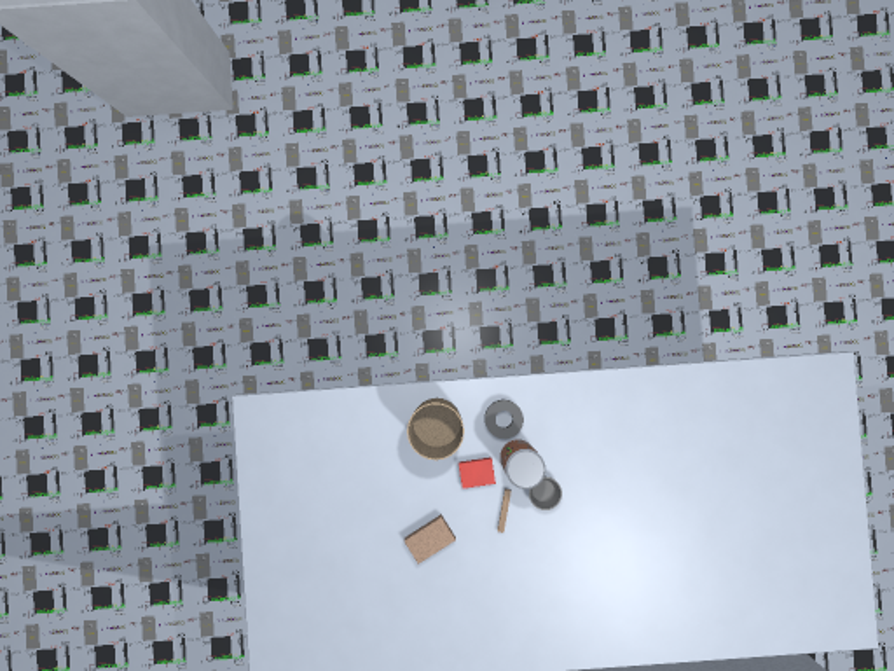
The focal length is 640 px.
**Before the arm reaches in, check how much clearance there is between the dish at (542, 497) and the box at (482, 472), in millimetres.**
about 60 millimeters

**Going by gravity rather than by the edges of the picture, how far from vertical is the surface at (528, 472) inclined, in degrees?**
about 90°

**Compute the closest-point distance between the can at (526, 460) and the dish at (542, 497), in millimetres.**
about 13 millimeters

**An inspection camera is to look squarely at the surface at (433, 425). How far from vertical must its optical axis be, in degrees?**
about 0°

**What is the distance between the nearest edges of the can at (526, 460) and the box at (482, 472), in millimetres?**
about 15 millimeters

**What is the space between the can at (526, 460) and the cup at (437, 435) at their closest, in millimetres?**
about 81 millimeters

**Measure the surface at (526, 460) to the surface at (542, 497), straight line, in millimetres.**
about 153 millimeters

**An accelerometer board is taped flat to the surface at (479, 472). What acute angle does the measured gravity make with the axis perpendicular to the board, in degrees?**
about 0°

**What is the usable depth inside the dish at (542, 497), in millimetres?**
about 22 millimeters

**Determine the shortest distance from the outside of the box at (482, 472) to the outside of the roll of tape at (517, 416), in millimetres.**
about 39 millimeters

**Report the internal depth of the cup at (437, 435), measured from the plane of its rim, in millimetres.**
about 123 millimeters

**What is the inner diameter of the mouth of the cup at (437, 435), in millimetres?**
about 89 millimeters

